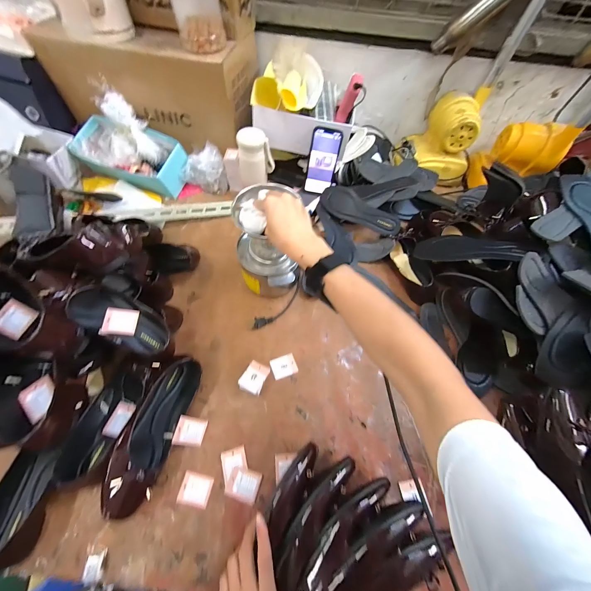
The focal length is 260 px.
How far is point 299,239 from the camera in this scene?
1.142 ft

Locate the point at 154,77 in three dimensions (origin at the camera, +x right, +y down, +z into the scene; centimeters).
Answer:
(-38.9, -59.9, 70.5)

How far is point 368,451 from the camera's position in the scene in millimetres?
461

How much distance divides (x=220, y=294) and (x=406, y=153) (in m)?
0.762

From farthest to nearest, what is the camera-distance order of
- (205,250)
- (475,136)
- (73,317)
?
(475,136) → (205,250) → (73,317)

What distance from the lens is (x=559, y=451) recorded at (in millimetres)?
347

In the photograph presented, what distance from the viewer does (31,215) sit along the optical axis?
551 millimetres

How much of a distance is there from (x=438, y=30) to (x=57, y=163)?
106.8 centimetres

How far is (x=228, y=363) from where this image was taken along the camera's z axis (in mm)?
533

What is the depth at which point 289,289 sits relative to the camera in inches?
23.96

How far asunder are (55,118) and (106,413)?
84.7 cm

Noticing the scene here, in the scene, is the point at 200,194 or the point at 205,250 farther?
the point at 200,194

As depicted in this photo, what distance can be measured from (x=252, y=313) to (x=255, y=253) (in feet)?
0.460

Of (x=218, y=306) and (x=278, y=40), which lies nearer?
(x=218, y=306)

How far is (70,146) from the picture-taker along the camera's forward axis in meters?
0.715

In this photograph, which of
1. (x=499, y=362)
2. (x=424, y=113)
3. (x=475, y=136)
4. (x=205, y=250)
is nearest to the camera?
(x=499, y=362)

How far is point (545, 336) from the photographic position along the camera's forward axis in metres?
0.448

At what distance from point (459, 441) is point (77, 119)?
3.828 feet

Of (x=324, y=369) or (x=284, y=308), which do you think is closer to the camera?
(x=324, y=369)

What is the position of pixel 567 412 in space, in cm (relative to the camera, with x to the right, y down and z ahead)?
(36.5, 15.7, 34.4)

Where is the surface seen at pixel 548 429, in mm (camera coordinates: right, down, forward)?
(355, 188, 360)

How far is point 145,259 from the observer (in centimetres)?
53.0

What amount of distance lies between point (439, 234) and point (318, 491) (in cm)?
58.6
